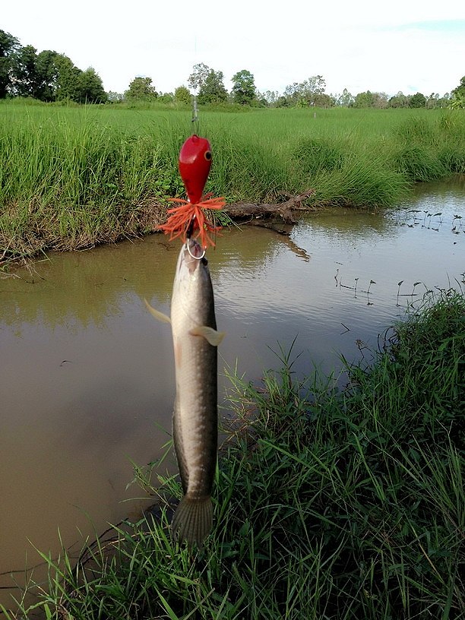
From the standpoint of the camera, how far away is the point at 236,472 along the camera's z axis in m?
2.58

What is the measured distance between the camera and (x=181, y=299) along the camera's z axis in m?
1.12

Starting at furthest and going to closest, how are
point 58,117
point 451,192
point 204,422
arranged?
1. point 451,192
2. point 58,117
3. point 204,422

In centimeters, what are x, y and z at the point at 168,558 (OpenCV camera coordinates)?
(-25, 98, 204)

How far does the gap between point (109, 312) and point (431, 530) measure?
3758 millimetres

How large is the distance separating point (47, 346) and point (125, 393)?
3.64 ft

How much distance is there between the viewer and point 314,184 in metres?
9.66

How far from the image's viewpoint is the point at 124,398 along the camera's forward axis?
3582mm

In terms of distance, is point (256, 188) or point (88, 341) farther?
point (256, 188)

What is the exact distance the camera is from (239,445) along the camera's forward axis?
2771 millimetres

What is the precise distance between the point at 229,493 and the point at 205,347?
122 cm

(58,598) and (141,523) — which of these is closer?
(58,598)

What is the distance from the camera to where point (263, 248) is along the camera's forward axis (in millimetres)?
7457

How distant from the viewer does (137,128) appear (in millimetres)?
8922

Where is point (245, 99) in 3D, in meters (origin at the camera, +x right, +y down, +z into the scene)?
(1.13, -18.95, 46.59)

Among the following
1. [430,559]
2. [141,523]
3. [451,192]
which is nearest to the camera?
[430,559]

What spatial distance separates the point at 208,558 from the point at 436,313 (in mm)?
2865

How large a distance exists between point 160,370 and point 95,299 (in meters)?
1.81

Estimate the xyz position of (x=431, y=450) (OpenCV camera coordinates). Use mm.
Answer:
(1048, 740, 2734)

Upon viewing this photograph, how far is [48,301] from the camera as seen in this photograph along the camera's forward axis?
5.28 m

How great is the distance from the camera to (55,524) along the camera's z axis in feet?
8.32

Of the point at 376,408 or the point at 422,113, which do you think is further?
the point at 422,113

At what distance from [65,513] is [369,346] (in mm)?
2737
